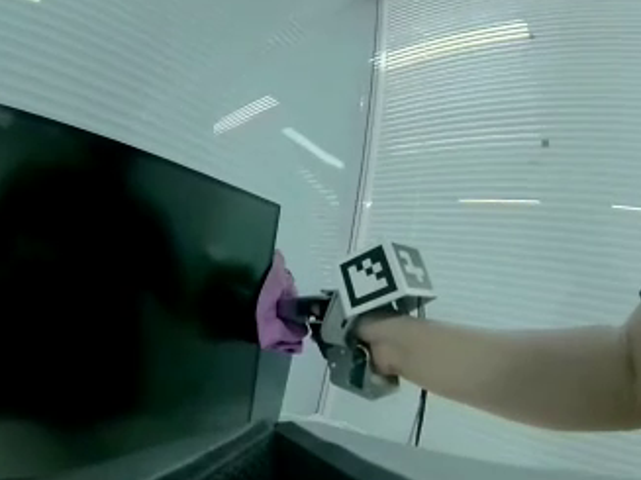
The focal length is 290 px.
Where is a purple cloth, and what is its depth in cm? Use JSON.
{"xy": [279, 336], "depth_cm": 40.0}
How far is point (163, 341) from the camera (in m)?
0.31
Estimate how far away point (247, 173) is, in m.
0.58
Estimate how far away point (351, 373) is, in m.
0.31
